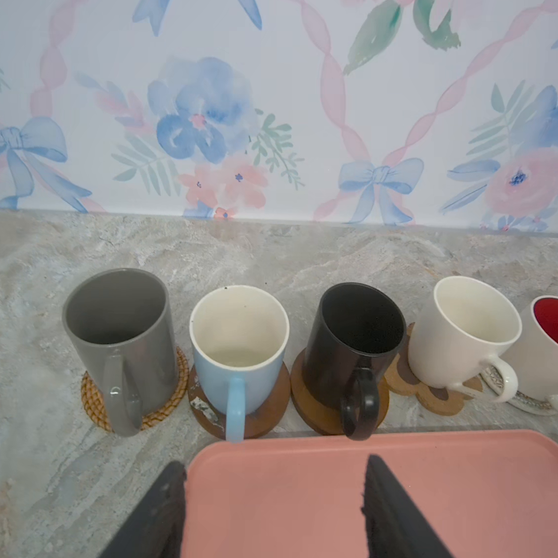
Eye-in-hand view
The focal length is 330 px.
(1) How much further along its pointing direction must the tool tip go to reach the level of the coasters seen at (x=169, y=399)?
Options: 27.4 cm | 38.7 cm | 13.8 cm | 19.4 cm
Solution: 19.4 cm
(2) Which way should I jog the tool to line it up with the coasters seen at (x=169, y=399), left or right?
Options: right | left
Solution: left
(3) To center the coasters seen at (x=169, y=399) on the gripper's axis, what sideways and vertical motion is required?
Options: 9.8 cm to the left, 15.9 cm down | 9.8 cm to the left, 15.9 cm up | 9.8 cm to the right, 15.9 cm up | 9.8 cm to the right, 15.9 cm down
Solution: 9.8 cm to the left, 15.9 cm down
